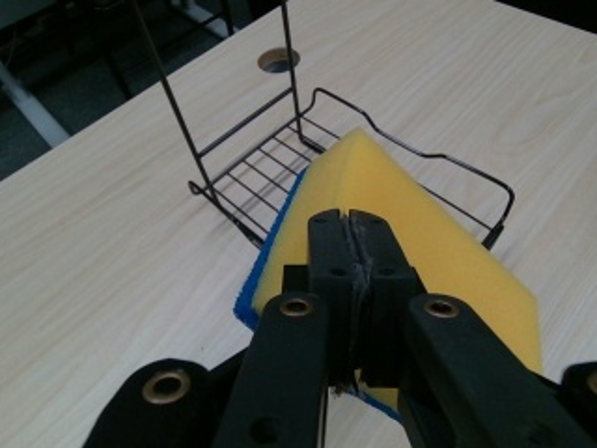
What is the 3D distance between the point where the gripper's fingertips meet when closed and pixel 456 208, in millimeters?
250

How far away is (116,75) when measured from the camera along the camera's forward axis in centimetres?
140.5

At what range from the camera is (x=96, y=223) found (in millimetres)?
364

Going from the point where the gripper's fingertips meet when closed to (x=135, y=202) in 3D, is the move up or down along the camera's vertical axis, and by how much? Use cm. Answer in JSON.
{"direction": "up", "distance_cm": 2.7}

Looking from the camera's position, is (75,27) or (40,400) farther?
(75,27)

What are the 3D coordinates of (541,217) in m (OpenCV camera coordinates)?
(0.197, -0.005, 0.320)

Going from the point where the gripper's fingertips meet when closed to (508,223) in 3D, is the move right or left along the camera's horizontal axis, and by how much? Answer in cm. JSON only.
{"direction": "right", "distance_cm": 15.6}

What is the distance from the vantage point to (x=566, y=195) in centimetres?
32.9

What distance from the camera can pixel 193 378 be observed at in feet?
0.197

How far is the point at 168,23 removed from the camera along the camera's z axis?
67.39 inches

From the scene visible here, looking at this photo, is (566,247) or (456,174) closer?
(566,247)

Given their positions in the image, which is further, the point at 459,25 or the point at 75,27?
the point at 75,27

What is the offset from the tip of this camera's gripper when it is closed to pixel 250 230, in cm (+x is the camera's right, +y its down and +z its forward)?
(-5.2, -0.2, 22.6)

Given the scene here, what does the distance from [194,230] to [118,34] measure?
5.537 feet

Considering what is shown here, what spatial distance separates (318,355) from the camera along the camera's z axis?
6.0cm

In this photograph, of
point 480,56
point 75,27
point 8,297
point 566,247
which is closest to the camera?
point 566,247

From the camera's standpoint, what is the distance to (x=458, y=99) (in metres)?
0.405

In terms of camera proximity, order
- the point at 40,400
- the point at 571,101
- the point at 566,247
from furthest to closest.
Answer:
the point at 571,101, the point at 566,247, the point at 40,400

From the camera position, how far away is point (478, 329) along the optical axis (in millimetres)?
64

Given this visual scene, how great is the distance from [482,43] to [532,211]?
0.231 meters

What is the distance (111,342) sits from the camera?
30.1 cm

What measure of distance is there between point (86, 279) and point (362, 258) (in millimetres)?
310

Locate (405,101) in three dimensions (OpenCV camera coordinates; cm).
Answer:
(10.9, -12.5, 41.0)

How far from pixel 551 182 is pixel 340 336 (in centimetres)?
33.5

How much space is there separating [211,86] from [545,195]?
0.352 meters

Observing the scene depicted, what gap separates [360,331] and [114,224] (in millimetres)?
328

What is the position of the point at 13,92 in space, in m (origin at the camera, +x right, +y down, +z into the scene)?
(-1.054, -0.488, 1.520)
